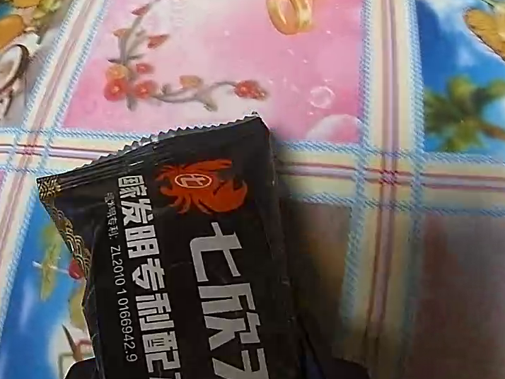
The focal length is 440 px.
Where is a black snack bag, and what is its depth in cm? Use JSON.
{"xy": [170, 224], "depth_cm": 10.8}
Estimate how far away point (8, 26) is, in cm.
22.7
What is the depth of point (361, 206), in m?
0.141
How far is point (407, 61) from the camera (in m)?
0.154
